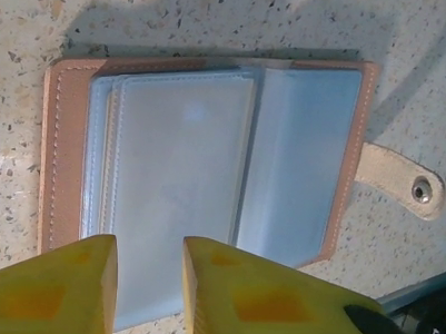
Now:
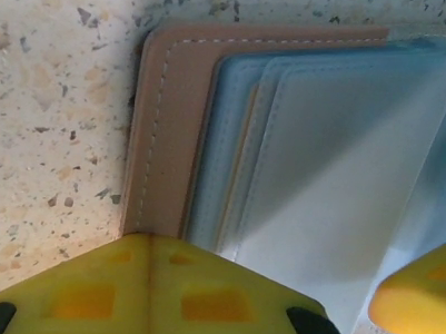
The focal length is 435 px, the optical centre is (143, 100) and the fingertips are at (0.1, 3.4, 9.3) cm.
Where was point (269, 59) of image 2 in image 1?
[118, 77]
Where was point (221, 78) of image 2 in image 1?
[90, 90]
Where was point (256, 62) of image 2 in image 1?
[109, 79]
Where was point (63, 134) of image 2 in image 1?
[3, 126]
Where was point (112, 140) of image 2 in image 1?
[35, 131]
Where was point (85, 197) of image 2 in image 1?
[20, 170]
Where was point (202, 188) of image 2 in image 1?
[88, 165]
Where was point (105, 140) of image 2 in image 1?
[30, 131]
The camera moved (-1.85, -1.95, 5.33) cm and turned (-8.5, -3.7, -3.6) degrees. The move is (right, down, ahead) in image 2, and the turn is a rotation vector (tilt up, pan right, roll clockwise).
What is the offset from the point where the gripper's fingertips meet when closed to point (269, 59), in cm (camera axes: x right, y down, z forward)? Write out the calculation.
In image 1: (118, 77)
Lens distortion: small
Without the rotation = (118, 77) rotated by (8.5, 3.7, 3.6) degrees = (150, 11)
Parallax in x = 150 - 269 = -119 px
Pixels from centre = 150 - 143 = 7 px
Depth = (focal length · move right - pixels from centre · move ahead) / parallax = (435 · (-1.85) - 7 · 5.33) / (-119) = (-804.75 - 37.31) / (-119) = -842.06 / (-119) = 7.1 cm
Right of the camera = (x - centre x) · depth / focal length = (269 - 143) · 7.1 / 435 = 2.1 cm
Down from the camera = (y - centre y) · depth / focal length = (59 - 100) · 7.1 / 435 = -0.7 cm
From the fingertips = (right, down, depth) - fingertips = (2.1, -0.7, 7.1) - (0.1, 3.4, 9.3) = (2.0, -4.1, -2.2) cm
Is that point where the fingertips would close? no
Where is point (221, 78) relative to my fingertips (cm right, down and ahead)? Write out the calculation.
In image 1: (90, 90)
Lens distortion: small
Without the rotation = (90, 90) rotated by (8.5, 3.7, 3.6) degrees = (121, 23)
Parallax in x = 121 - 221 = -100 px
Pixels from centre = 121 - 143 = -22 px
Depth = (focal length · move right - pixels from centre · move ahead) / parallax = (435 · (-1.85) - (-22) · 5.33) / (-100) = (-804.75 - (-117.26)) / (-100) = -687.49 / (-100) = 6.9 cm
Right of the camera = (x - centre x) · depth / focal length = (221 - 143) · 6.9 / 435 = 1.2 cm
Down from the camera = (y - centre y) · depth / focal length = (78 - 100) · 6.9 / 435 = -0.3 cm
From the fingertips = (right, down, depth) - fingertips = (1.2, -0.3, 6.9) - (0.1, 3.4, 9.3) = (1.1, -3.7, -2.4) cm
Is that point where the fingertips would close? no
